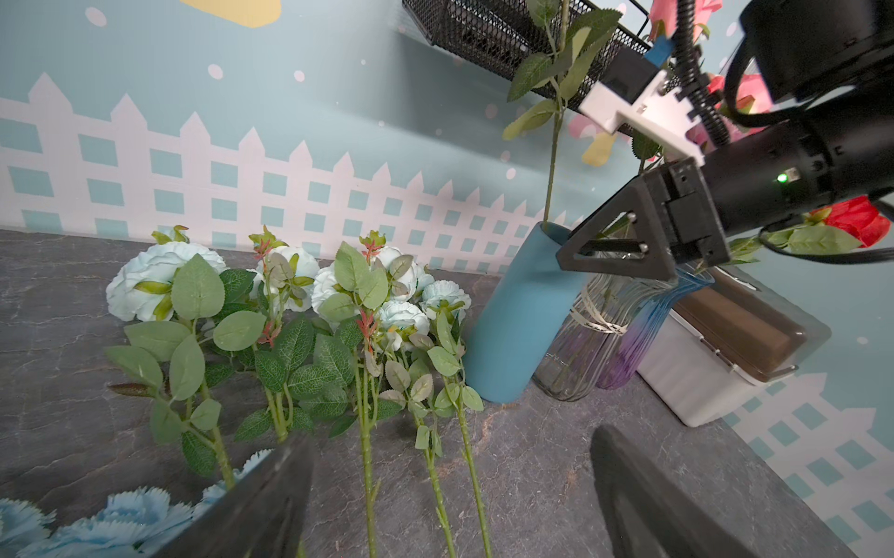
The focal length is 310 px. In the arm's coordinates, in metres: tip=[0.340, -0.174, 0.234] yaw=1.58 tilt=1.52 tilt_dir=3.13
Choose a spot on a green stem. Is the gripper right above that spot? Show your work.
Green stem: at (463, 427)
Where the gripper would land: below the image
Error right in the image: about 0.082 m
Error up in the image: about 0.151 m
Image right, in the arm's axes = (cos(yaw), sin(yaw)) = (cos(1.58), sin(1.58)) = (-0.009, 1.000)
Image up, in the arm's axes = (-sin(yaw), cos(yaw)) = (-1.000, -0.009)
Move = error right * image right + error up * image up = 0.082 * (-0.009, 1.000) + 0.151 * (-1.000, -0.009) = (-0.152, 0.081) m
New position = tip + move = (0.340, -0.174) + (-0.152, 0.081) = (0.188, -0.093) m
Length of the move = sqrt((-0.152)^2 + 0.081^2) = 0.172 m
Lined up (within 0.02 m)? 0.172 >= 0.02, so no
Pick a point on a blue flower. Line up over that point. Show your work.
Blue flower: at (138, 521)
Where the gripper would land: below the image
Error right in the image: about -0.130 m
Error up in the image: about 0.030 m
Image right, in the arm's axes = (cos(yaw), sin(yaw)) = (cos(1.58), sin(1.58)) = (-0.009, 1.000)
Image up, in the arm's axes = (-sin(yaw), cos(yaw)) = (-1.000, -0.009)
Move = error right * image right + error up * image up = -0.130 * (-0.009, 1.000) + 0.030 * (-1.000, -0.009) = (-0.029, -0.130) m
New position = tip + move = (0.340, -0.174) + (-0.029, -0.130) = (0.311, -0.304) m
Length of the move = sqrt((-0.029)^2 + (-0.130)^2) = 0.133 m
Lined up to begin with (within 0.02 m)? 0.133 >= 0.02, so no
